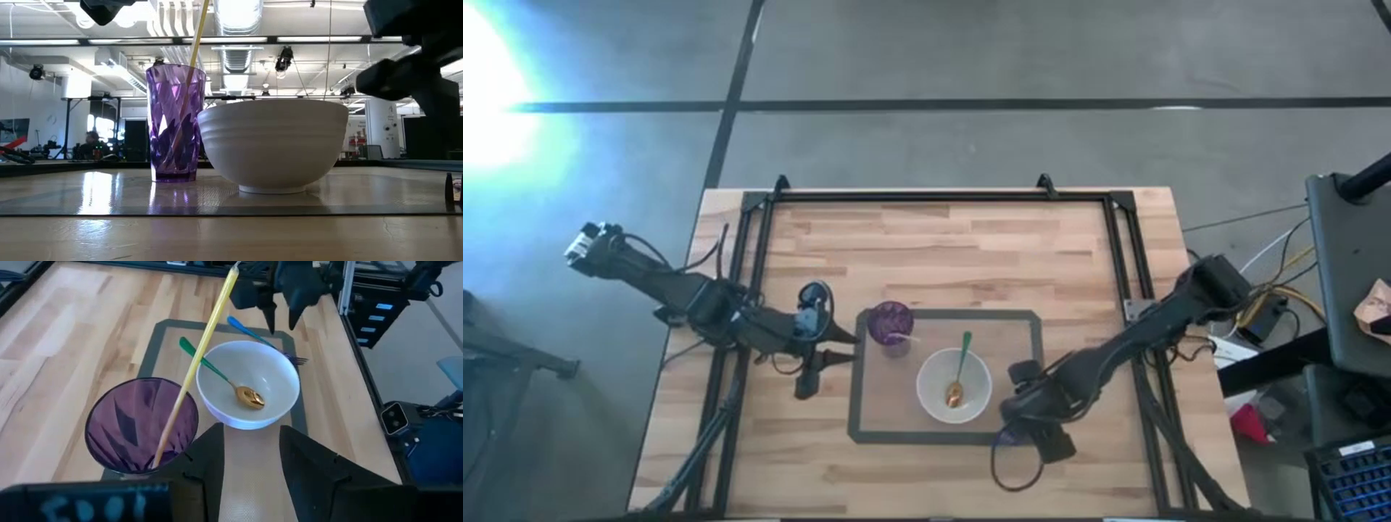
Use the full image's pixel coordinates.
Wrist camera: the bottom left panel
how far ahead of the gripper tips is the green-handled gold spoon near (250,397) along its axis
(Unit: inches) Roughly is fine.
Approx. 11 inches.
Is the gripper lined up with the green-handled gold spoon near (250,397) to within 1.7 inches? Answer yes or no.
No
